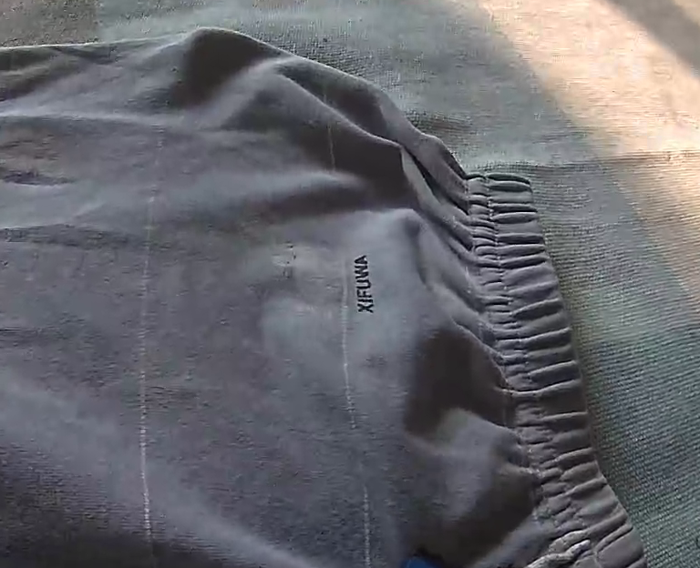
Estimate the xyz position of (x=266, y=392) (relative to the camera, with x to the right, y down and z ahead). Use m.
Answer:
(-0.019, 0.025, 0.155)

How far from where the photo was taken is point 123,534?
5.06 inches

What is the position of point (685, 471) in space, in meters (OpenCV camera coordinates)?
(0.105, 0.050, 0.183)

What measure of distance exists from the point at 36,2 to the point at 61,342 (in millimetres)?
152

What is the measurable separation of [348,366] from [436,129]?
103 millimetres

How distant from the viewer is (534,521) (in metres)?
0.150

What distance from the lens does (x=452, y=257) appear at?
0.188 meters

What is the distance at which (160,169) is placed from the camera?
0.609ft

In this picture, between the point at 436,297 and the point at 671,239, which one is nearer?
the point at 436,297

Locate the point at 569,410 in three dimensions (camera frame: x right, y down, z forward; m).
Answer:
(0.057, 0.030, 0.166)

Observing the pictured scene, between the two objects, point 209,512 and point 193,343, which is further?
point 193,343

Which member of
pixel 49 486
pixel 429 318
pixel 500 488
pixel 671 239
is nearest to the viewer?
pixel 49 486

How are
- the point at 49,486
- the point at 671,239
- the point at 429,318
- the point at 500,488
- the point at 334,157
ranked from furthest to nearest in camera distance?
the point at 671,239
the point at 334,157
the point at 429,318
the point at 500,488
the point at 49,486

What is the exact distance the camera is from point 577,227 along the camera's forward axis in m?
0.225

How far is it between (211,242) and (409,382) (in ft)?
0.205

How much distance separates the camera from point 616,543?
15.0 cm

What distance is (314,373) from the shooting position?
161 mm

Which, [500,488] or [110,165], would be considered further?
[110,165]

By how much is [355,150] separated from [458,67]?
3.23 inches

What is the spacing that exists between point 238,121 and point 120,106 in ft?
0.120

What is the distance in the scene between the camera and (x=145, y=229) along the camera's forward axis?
173mm

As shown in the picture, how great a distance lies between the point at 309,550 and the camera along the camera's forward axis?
136mm

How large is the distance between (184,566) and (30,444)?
44 millimetres
